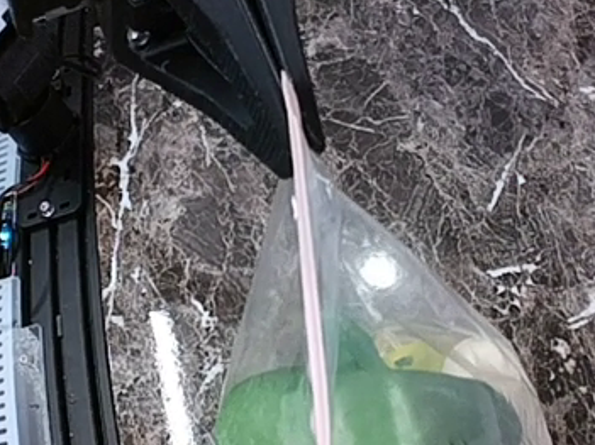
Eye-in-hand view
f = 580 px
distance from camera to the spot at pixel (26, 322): 45.4 centimeters.
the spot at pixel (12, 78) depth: 42.6 centimeters.
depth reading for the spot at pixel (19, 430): 40.8 centimeters.
